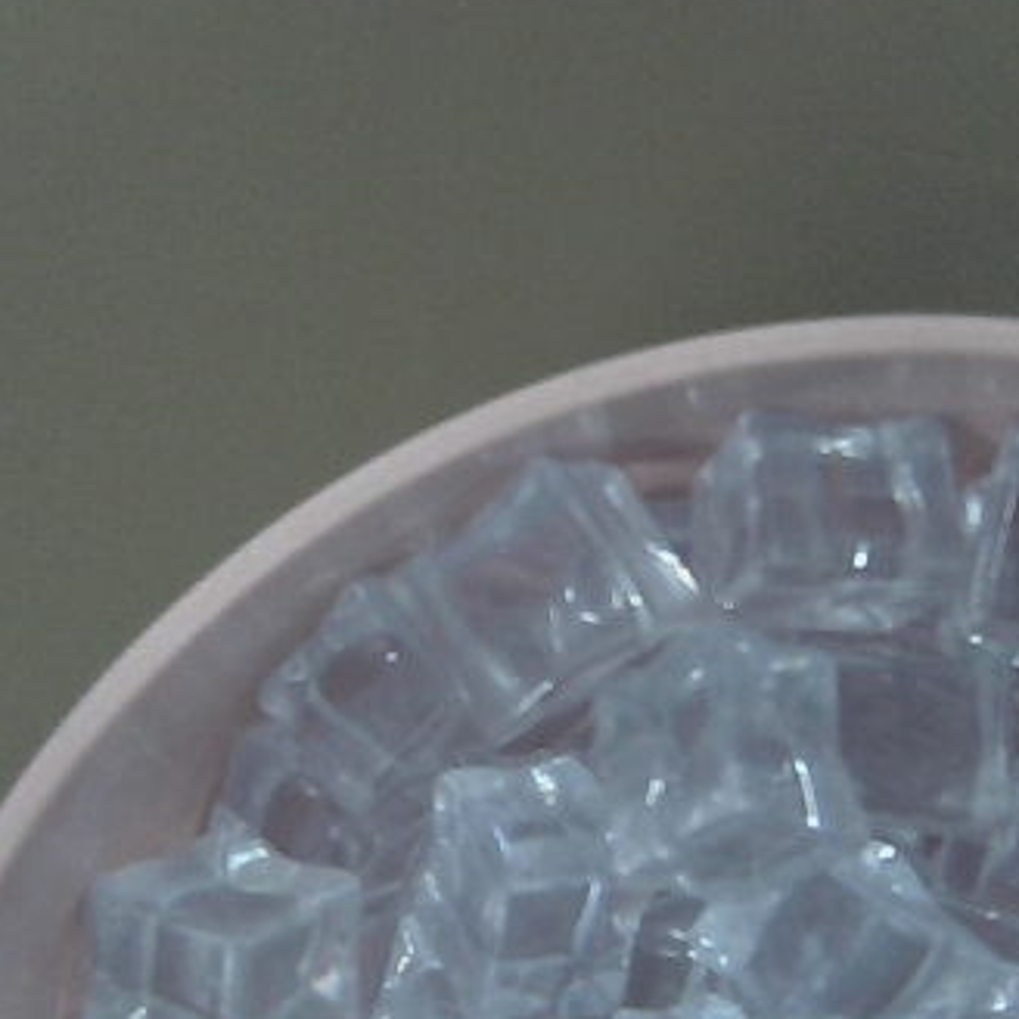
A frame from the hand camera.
Question: Let me know the depth of the ice seen at column 827, row 523. Reply in plain English.
Answer: Relative to the camera, the ice seen at column 827, row 523 sits at a depth of 15.7 cm.

Question: For a 5 cm opening, is the ice seen at column 827, row 523 narrow enough?
Answer: yes

